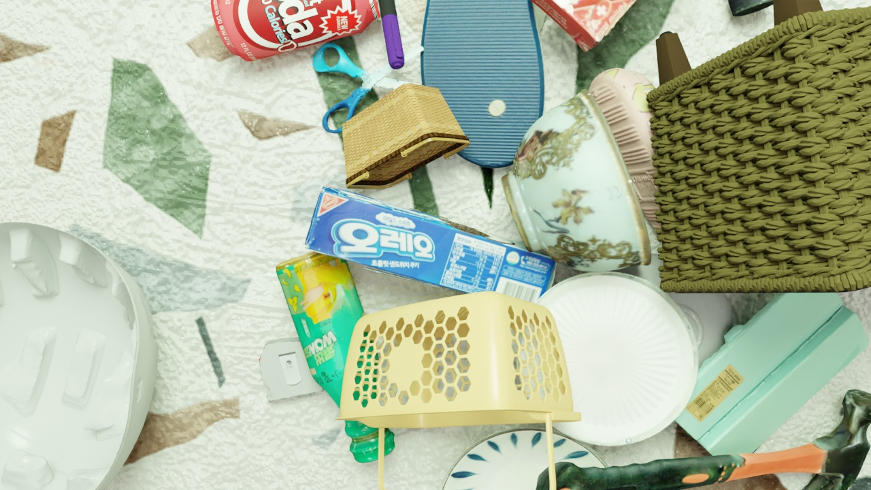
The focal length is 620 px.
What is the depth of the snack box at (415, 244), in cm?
57.7
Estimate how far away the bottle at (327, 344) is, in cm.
61.0
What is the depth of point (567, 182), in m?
0.498
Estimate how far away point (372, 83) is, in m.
0.590
